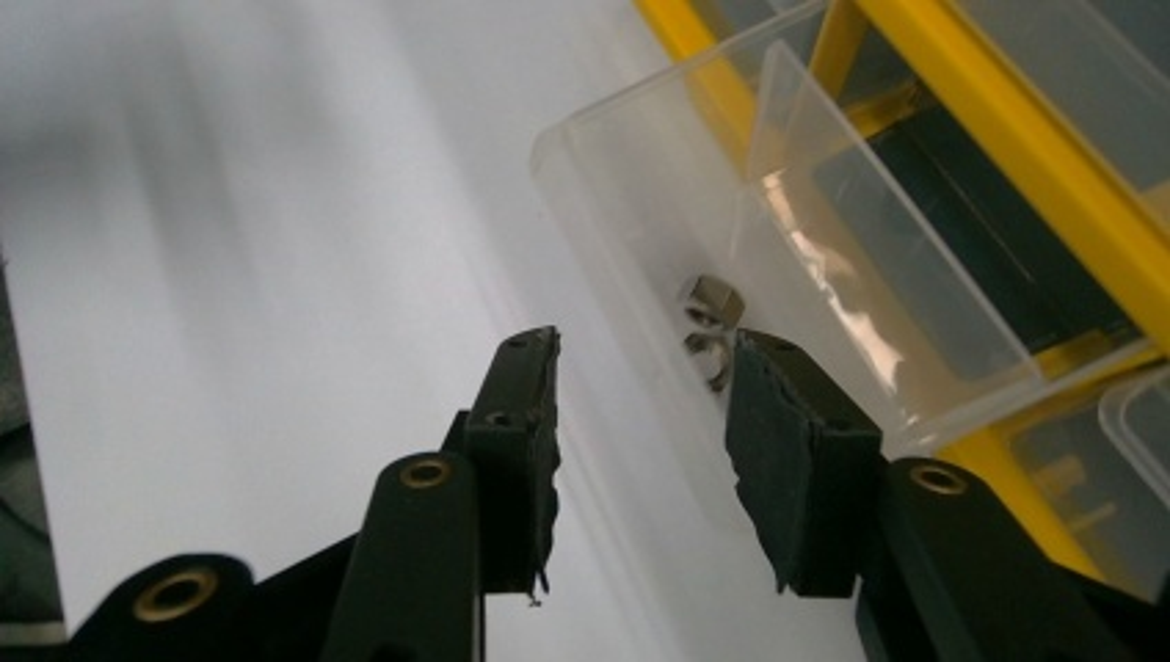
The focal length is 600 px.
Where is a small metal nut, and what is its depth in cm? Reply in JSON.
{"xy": [713, 302], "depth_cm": 24.6}
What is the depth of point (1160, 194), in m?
0.121
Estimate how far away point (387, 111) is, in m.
0.307
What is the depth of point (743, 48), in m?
0.173
